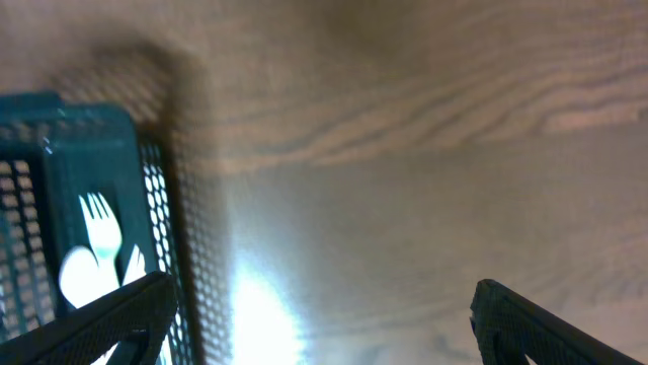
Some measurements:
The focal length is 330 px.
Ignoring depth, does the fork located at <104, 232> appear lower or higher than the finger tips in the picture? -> In the picture, the fork located at <104, 232> appears higher than the finger tips.
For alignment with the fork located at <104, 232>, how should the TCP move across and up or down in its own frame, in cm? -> Shift 18.6 centimeters left and 8.5 centimeters down.
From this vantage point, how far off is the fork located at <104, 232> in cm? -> Somewhere near 27.9 centimeters.
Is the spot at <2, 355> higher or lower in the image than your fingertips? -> The spot at <2, 355> is lower in the image.
